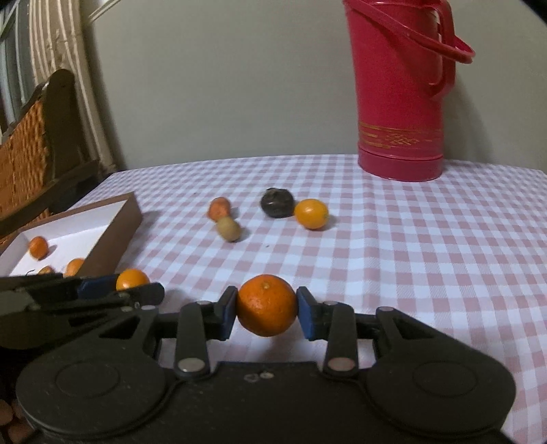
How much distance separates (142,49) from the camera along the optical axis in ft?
1.55

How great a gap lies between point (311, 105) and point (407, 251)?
0.36m

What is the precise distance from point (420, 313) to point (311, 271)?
0.10 metres

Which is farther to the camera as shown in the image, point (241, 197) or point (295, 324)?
point (241, 197)

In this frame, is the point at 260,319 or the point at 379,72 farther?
the point at 379,72

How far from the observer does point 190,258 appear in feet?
0.86

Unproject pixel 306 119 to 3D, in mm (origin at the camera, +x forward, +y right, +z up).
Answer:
(474, 79, 225)

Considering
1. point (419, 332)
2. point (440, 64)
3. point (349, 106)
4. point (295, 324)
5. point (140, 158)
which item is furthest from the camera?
point (140, 158)

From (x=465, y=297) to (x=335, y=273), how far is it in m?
0.12

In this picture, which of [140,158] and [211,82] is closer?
[211,82]

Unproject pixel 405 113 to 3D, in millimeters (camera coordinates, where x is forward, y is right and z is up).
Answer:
(284, 190, 160)

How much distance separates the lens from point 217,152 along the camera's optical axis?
58.4 centimetres

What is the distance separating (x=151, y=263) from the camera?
0.27 metres

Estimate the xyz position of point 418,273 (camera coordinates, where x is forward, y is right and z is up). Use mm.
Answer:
(190, 131, -37)

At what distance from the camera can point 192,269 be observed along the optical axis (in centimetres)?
24.6

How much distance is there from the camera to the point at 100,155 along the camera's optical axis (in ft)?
2.12

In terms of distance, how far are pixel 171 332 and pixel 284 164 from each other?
40.5 centimetres

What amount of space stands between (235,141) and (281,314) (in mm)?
503

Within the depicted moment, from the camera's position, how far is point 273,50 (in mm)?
410

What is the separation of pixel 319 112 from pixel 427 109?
230 mm

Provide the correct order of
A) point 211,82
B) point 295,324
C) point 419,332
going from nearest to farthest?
point 419,332 < point 295,324 < point 211,82

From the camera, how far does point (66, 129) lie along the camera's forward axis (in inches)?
21.32

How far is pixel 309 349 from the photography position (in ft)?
0.51
